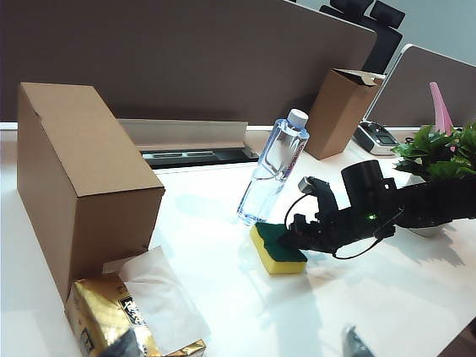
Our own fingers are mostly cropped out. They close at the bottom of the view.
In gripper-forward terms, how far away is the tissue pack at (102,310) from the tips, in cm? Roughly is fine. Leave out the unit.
23

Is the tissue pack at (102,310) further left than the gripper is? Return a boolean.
true

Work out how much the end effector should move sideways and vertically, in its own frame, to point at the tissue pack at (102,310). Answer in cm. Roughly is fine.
18 left, 23 down

